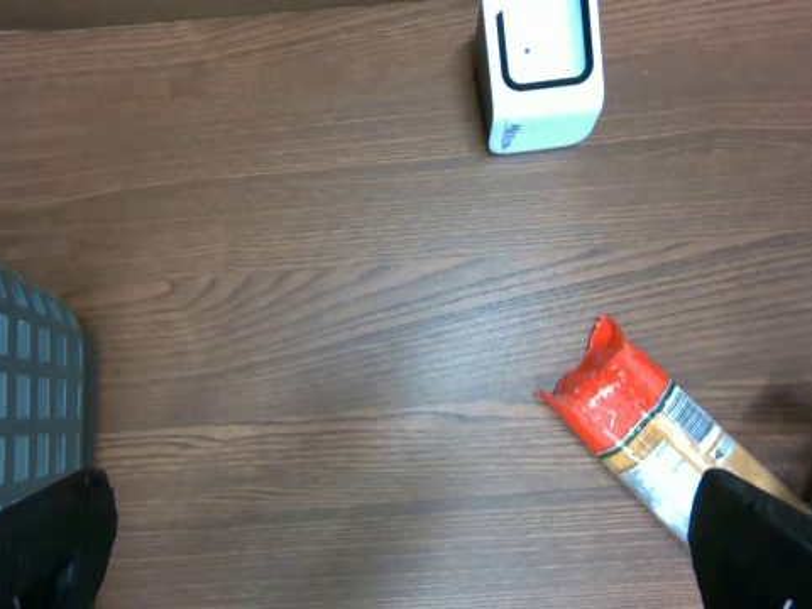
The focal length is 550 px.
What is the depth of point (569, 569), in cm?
42.0
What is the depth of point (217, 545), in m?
0.427
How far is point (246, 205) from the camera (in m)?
0.482
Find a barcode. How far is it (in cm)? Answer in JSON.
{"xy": [682, 411], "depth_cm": 41.0}
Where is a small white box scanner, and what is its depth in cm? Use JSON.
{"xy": [538, 34], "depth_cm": 42.5}
